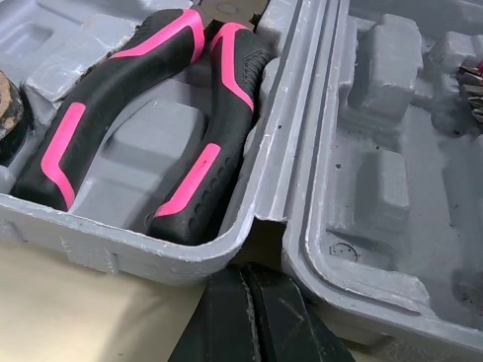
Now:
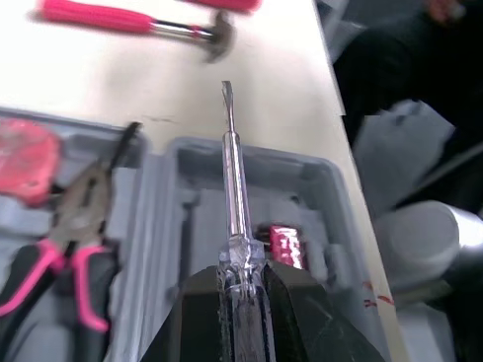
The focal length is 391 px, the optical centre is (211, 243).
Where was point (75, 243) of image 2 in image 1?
[221, 23]
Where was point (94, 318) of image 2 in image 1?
[241, 89]
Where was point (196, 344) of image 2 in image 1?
on the gripper
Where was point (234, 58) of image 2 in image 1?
out of view
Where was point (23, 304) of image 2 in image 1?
[150, 57]
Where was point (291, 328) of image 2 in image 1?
on the gripper
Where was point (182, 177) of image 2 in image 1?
[354, 7]
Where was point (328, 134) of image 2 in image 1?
out of view
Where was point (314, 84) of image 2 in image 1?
out of view
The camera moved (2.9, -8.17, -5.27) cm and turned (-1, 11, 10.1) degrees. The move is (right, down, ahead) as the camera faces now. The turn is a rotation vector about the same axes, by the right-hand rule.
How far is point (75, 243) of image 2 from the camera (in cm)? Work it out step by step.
Match in image 1: (221, 23)
Lens distortion: too large to triangulate
Estimated depth ≈ 18.8 cm
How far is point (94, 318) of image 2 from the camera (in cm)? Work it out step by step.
Match in image 1: (241, 89)
Lens distortion: small
Without the rotation = (241, 89) rotated by (1, -11, -10.1) degrees = (137, 83)
Parallax in y = 83 − 318 = -235 px
Pixels from centre = 83 − 243 = -160 px
Depth = (focal length × move down − pixels from centre × move ahead) / parallax = (391 × (-8.17) − (-160) × (-5.27)) / (-235) = (-3194.47 − 843.2) / (-235) = -4037.67 / (-235) = 17.2 cm
